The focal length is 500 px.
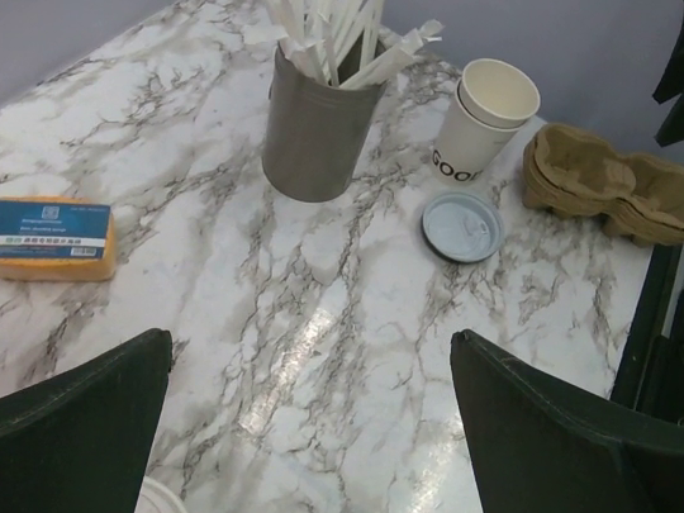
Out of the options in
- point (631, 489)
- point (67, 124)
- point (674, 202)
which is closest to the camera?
point (631, 489)

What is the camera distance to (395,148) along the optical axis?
628 millimetres

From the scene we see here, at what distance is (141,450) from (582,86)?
77.0 cm

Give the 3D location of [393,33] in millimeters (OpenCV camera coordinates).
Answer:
(76, -332, 754)

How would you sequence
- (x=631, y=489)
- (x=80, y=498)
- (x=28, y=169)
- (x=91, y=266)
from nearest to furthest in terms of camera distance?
(x=631, y=489) < (x=80, y=498) < (x=91, y=266) < (x=28, y=169)

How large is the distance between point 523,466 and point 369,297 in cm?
41.4

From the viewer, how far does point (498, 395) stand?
109mm

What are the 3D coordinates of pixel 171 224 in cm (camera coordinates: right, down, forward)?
(-17.3, -3.2, 50.1)

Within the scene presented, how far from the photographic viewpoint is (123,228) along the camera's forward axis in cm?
48.6

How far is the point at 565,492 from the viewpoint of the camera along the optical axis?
7.8cm

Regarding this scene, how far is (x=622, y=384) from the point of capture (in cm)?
52.4

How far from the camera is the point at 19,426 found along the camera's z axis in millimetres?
77

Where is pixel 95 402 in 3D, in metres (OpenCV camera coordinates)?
(-0.051, 0.030, 0.100)

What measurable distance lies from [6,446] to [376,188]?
21.02 inches

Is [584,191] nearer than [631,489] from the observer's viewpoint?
No

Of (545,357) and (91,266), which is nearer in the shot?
(91,266)

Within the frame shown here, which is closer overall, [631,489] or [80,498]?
[631,489]

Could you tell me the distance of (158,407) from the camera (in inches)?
5.47

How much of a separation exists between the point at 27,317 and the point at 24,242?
0.065 m

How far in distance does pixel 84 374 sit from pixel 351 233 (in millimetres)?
450

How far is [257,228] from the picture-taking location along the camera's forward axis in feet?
1.712

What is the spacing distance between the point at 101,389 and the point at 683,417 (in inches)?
23.12

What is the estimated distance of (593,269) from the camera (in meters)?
0.598
